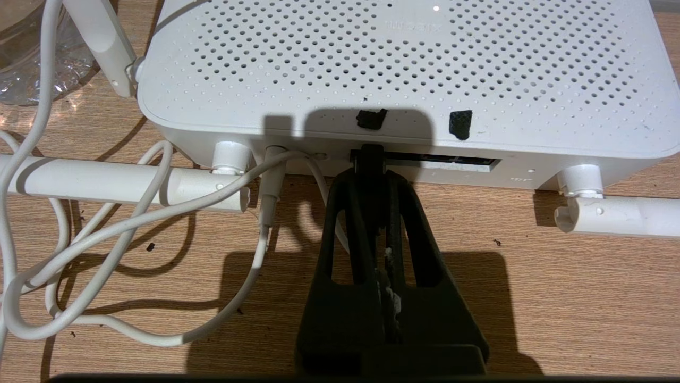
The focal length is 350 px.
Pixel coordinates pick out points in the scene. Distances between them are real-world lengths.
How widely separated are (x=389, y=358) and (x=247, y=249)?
0.092 m

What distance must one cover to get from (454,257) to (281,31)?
11.6cm

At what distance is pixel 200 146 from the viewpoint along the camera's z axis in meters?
0.137

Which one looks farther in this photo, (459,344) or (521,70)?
(521,70)

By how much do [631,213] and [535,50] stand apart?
0.070 m

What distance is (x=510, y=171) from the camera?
0.447 feet

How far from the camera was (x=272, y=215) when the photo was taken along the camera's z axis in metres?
0.128

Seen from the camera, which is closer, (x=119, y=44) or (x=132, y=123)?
(x=119, y=44)

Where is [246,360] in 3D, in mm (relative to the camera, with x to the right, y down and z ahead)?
(-34, 61, 126)

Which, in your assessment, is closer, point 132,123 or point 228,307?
point 228,307

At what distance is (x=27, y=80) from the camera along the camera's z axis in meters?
0.167

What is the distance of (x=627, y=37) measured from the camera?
133mm

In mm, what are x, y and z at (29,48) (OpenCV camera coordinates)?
(-156, -74, 172)

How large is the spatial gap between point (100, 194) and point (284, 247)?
0.071m

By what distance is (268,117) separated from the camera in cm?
12.4

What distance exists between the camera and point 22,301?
0.439ft

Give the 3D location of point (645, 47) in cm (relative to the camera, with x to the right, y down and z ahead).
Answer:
(11.9, -5.8, 13.1)

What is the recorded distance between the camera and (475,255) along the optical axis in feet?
0.474

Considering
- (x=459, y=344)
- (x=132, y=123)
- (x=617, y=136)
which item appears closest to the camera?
(x=459, y=344)

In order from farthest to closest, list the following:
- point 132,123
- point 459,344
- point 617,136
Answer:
point 132,123
point 617,136
point 459,344

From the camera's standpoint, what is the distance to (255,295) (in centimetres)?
13.5

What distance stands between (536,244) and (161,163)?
0.158 meters

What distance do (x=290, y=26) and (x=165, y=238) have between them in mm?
101
